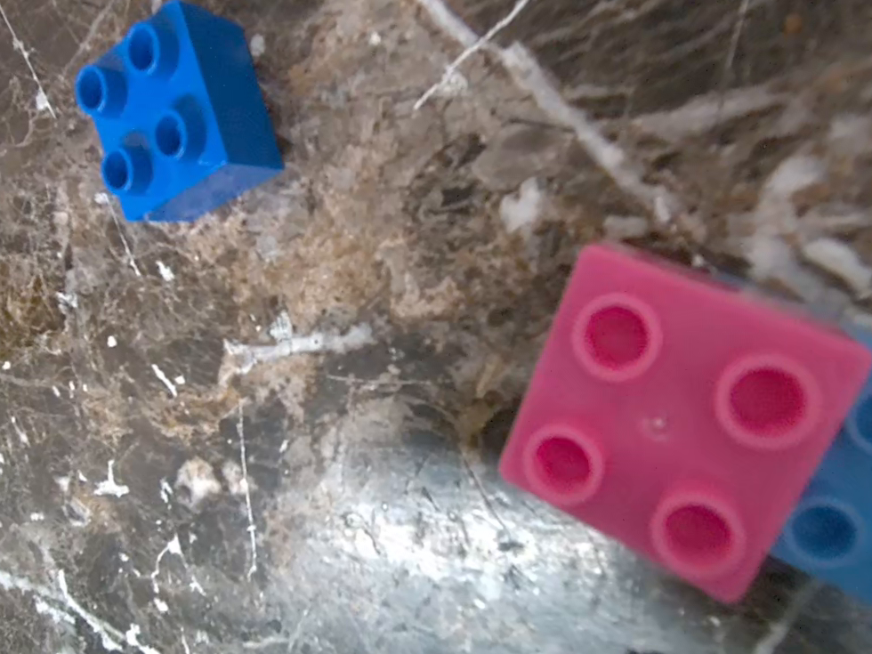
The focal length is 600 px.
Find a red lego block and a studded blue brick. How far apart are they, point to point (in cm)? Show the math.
Red lego block: at (694, 391), depth ≈ 6.9 cm
Studded blue brick: at (172, 99), depth ≈ 12.0 cm
Offset in the image plane ≈ 9.3 cm
Depth offset = 12.0 − 6.9 = 5.1 cm
Distance = √(offset in the image plane² + depth offset²) = √(9.3² + 5.1²) = 10.6 cm
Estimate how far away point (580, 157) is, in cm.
10.6
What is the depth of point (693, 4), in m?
0.095
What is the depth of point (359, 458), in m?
0.139
